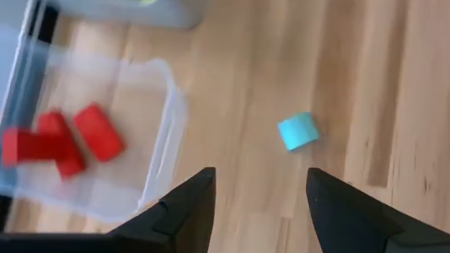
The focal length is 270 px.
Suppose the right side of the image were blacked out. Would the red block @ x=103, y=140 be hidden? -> no
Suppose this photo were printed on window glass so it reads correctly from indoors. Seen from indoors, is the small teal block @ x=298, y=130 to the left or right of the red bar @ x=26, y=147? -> right
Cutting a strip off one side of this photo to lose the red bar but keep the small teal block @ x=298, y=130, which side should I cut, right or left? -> left
